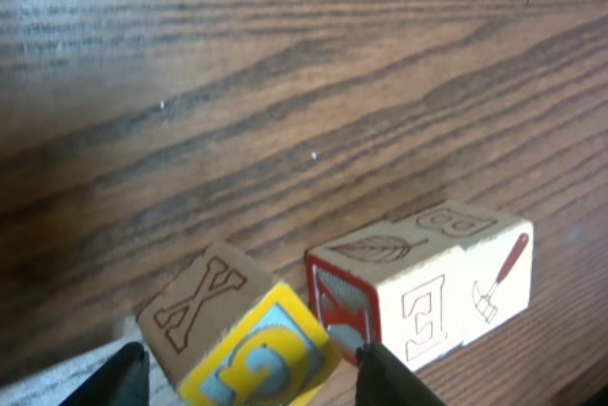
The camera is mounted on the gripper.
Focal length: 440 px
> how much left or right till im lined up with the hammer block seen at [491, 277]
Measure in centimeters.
Right: 6.9 cm
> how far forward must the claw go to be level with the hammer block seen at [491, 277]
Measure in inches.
Approximately 1.2 in
